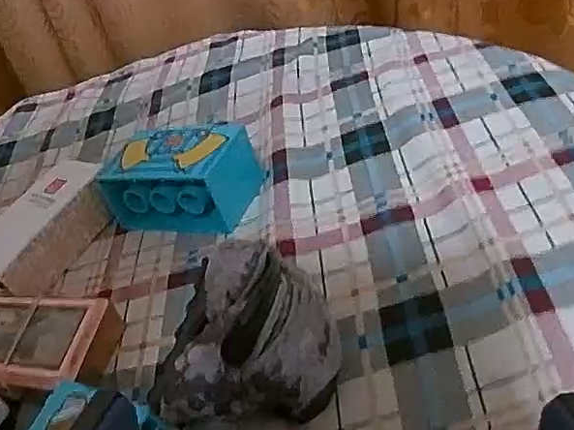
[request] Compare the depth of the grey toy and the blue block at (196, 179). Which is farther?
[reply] the blue block
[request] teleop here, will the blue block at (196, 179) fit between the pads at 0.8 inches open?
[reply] no
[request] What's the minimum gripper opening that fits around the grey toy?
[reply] 2.0 inches
